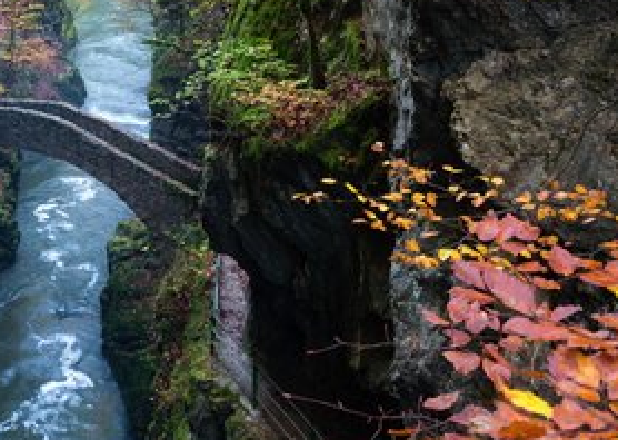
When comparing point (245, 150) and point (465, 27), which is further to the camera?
point (245, 150)

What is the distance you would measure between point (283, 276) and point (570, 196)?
16.0 feet

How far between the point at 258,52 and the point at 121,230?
13.0 m

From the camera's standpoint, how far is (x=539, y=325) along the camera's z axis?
218 centimetres

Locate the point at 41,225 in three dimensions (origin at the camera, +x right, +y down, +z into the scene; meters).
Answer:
(-10.18, 0.25, 25.60)

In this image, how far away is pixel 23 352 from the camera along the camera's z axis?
1900cm

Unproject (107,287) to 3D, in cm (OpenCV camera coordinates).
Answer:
(-580, 198, 1978)

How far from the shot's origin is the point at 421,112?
6273 mm

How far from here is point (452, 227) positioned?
607 centimetres

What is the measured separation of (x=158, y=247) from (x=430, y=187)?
13.3 m

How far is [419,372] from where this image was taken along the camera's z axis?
20.3 feet

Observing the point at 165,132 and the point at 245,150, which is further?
the point at 165,132

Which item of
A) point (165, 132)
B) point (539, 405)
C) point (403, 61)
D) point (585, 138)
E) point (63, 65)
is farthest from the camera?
point (63, 65)

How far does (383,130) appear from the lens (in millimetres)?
7264

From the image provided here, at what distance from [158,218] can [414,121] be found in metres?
12.5

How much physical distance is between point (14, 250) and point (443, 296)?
20243 millimetres

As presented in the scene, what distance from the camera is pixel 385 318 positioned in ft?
23.9

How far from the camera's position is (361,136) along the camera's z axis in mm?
7401

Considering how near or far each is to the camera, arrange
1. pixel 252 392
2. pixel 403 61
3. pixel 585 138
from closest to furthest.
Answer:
pixel 585 138 → pixel 403 61 → pixel 252 392

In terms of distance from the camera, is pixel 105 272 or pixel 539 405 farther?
pixel 105 272

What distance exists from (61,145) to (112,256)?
3.61 m

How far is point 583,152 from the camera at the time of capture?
549 centimetres

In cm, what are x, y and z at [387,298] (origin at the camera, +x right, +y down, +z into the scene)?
(70, 75, 714)
